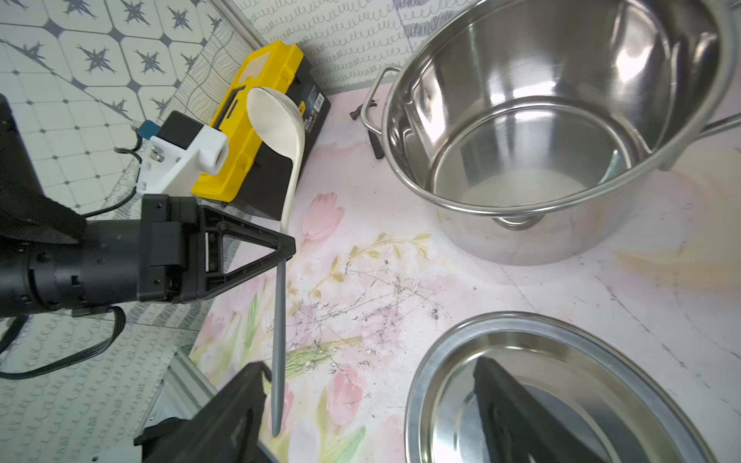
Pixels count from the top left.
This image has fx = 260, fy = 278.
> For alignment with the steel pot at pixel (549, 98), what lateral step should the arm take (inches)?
10.3 in to the right.
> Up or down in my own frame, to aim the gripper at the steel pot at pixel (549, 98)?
Up.
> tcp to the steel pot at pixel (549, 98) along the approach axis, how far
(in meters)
Approximately 0.353 m.
